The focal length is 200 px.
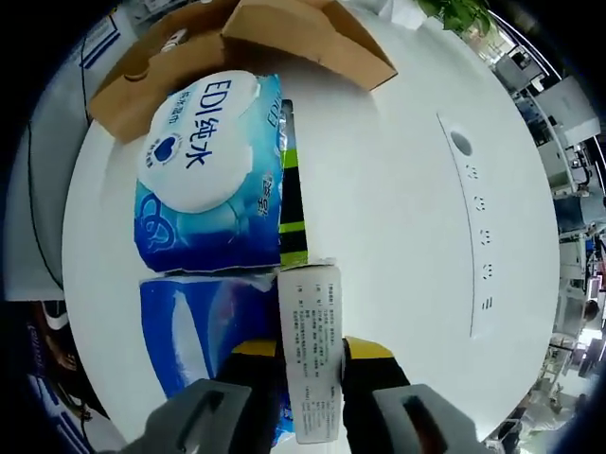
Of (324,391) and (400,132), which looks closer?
(324,391)

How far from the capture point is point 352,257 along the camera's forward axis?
0.506 ft

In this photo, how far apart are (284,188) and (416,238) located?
122 millimetres

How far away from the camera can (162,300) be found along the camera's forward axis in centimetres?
8.1

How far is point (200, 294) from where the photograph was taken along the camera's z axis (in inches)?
3.33

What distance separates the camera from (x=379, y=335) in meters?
0.152

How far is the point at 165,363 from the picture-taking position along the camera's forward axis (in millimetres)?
75

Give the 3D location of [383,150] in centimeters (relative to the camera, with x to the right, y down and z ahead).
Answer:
(6.8, -8.9, 16.7)

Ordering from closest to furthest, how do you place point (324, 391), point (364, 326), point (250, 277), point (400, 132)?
point (324, 391)
point (250, 277)
point (364, 326)
point (400, 132)

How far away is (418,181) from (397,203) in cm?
3.9

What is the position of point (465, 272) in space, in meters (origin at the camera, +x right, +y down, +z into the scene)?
(0.166, 0.031, 0.169)

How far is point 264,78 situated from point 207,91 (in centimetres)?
4.3

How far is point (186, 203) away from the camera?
0.078 metres

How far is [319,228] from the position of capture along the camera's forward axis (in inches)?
6.03

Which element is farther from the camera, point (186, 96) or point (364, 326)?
point (364, 326)

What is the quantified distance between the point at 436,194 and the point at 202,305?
217 millimetres

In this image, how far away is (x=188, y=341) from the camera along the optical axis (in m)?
0.080

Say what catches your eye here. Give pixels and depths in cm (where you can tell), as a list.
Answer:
- wipes pack (208, 170): 8.0 cm
- box (275, 39)
- white leaflet (311, 354): 8.1 cm
